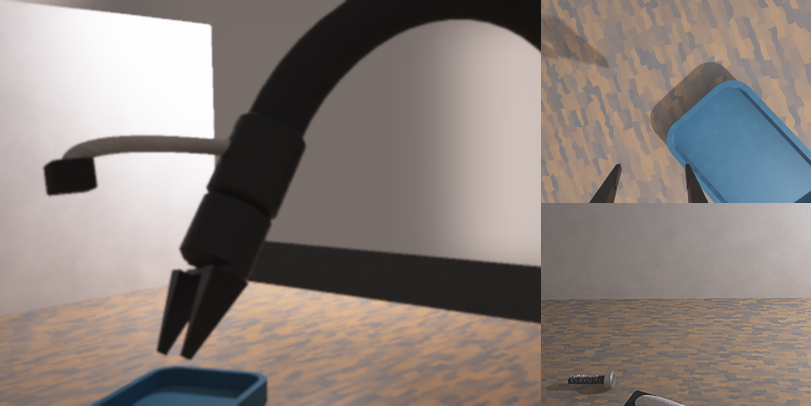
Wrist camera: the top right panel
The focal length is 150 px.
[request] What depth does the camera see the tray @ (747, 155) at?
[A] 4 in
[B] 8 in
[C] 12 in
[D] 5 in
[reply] [B]
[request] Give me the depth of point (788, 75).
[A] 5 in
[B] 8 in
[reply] [B]
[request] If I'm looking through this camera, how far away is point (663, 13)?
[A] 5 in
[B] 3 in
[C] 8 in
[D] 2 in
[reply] [C]
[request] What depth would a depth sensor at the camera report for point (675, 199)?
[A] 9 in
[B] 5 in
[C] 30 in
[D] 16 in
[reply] [A]
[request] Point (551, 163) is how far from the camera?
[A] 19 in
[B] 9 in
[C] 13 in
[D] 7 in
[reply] [B]
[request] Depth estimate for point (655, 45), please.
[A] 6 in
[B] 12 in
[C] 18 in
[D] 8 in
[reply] [D]
